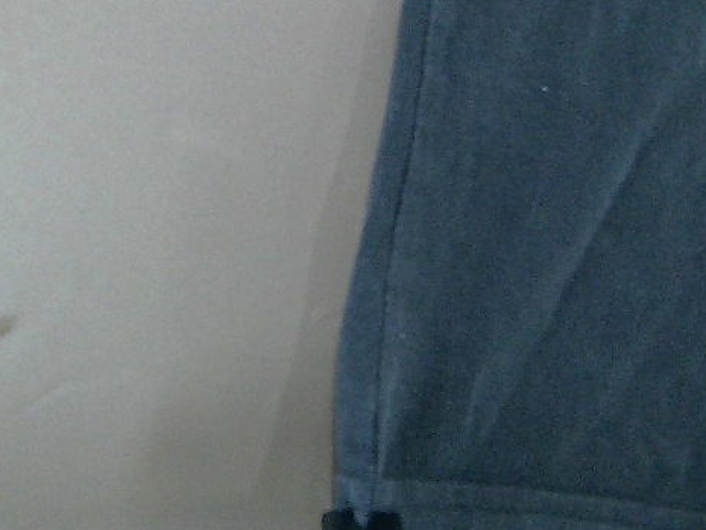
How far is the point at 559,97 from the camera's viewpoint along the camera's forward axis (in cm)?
17.7

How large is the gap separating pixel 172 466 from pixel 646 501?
0.109m

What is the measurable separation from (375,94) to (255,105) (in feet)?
0.094

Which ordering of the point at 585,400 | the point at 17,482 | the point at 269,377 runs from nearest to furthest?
the point at 17,482 → the point at 269,377 → the point at 585,400

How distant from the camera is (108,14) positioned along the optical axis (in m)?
0.145

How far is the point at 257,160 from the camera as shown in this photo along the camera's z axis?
0.492ft

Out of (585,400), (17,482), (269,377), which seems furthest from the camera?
(585,400)

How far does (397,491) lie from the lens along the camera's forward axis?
0.483 feet

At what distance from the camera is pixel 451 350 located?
0.157 m

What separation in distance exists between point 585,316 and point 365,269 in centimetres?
5.6

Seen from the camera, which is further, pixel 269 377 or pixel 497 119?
pixel 497 119

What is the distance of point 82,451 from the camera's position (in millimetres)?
126

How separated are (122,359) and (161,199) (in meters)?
0.033

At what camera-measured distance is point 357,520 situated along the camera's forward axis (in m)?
0.137

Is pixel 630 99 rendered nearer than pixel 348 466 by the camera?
No

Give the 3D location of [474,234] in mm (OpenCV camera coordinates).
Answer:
(28, -7, 164)

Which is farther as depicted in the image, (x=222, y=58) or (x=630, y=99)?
(x=630, y=99)

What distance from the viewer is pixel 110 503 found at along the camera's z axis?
0.125 meters

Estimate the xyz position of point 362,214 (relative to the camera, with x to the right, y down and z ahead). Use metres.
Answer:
(0.002, -0.011, 0.155)

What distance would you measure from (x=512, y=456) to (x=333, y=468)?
0.042 metres

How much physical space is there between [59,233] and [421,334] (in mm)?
77

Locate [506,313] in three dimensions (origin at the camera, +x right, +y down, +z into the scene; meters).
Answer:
(0.035, 0.011, 0.163)

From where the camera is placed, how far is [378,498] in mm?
145
